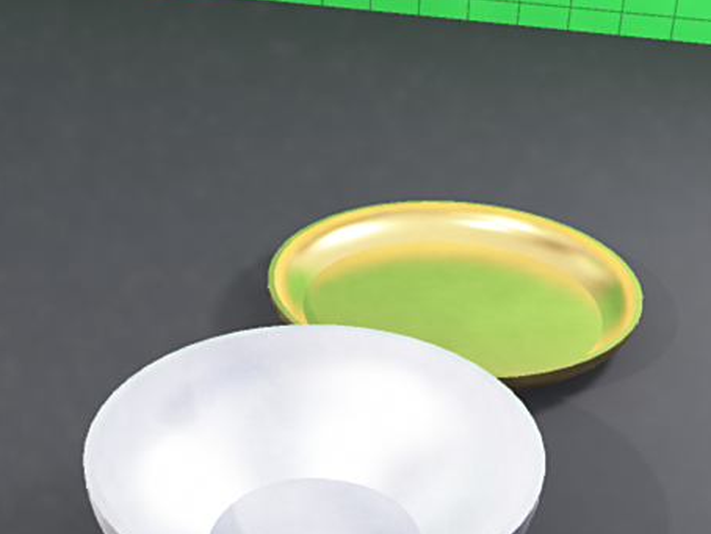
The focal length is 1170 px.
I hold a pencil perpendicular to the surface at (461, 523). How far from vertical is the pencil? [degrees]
38°
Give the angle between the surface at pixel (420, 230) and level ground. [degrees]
33°
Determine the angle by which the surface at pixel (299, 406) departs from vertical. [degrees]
44°
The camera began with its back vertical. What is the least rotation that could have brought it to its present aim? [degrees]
27°
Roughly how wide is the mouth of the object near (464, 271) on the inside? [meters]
0.192 m
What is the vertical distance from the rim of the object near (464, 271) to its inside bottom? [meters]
0.018 m
